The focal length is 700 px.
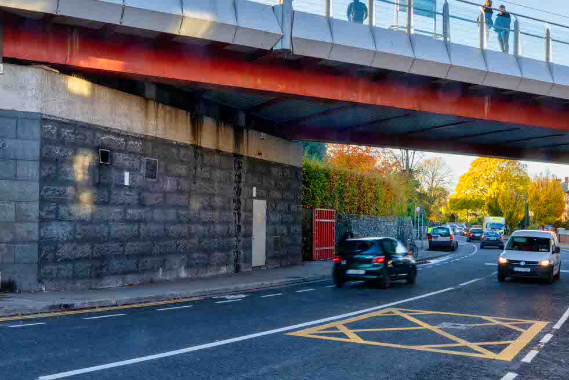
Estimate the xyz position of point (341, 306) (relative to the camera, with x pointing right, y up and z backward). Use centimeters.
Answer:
(126, -254, -1552)

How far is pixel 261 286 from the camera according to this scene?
20506 millimetres

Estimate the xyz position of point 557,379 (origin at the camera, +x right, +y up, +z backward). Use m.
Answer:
(3.20, -2.21, -8.33)

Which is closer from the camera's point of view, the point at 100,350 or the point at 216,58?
the point at 100,350

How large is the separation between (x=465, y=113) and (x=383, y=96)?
3.53 meters

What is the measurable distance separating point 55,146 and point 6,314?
474cm

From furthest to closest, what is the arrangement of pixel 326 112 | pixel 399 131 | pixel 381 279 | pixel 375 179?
1. pixel 375 179
2. pixel 399 131
3. pixel 326 112
4. pixel 381 279

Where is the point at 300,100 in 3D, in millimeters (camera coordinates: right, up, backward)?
(498, 2822, -22092)

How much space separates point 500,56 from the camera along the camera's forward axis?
2228 cm

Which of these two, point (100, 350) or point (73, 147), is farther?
point (73, 147)

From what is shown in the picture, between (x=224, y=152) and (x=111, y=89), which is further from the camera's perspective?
(x=224, y=152)

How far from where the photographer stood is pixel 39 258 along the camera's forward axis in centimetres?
1599

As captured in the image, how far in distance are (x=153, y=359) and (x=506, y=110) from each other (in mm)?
19310

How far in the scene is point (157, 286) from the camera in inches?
729

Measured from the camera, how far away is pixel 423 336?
37.1 ft

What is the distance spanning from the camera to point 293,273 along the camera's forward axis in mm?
24571

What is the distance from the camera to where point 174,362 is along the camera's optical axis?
8572 mm

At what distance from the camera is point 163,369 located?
815 cm

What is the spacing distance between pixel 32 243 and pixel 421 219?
49.3 m

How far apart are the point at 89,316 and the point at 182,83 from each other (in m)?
7.90

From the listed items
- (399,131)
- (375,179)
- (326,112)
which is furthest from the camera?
(375,179)

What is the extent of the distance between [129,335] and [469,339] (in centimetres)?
529

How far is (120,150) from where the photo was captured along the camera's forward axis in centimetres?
1825
